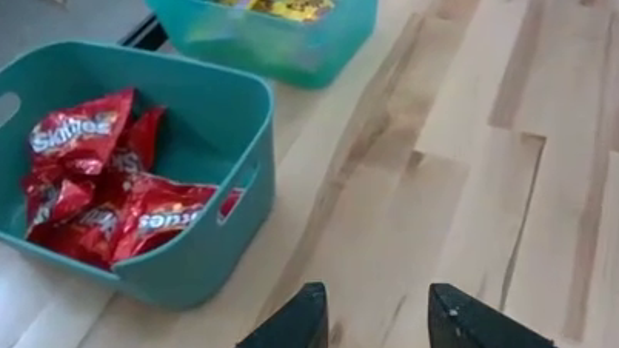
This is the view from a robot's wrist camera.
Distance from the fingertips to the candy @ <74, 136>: 300 millimetres.
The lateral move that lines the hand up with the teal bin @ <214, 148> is 98 millimetres to the left.
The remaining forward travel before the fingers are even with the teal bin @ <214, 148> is 262 millimetres.
